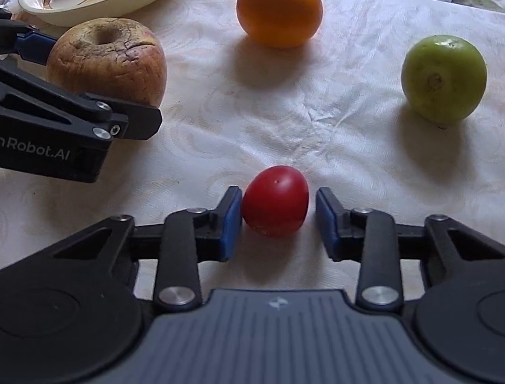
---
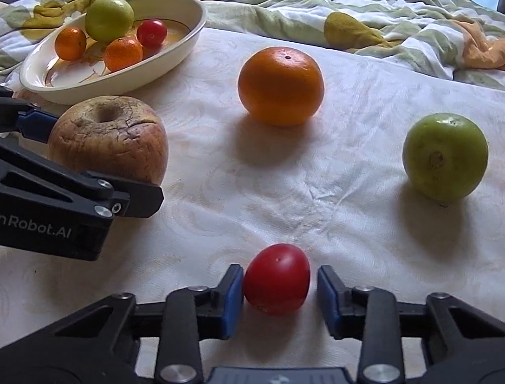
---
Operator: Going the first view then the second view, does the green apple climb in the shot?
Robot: no
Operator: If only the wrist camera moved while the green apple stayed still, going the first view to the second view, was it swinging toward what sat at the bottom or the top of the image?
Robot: the top
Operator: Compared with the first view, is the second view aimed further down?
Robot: no
